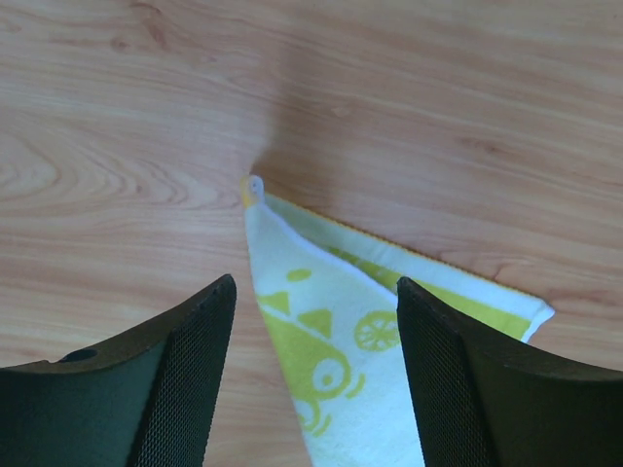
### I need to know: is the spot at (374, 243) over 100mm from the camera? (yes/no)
yes

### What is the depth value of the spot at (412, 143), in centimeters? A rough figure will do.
21

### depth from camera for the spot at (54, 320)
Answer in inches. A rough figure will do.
9

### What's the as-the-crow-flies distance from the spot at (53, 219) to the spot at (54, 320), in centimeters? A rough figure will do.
7

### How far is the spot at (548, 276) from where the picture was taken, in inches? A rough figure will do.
9

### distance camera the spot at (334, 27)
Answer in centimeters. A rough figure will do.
19

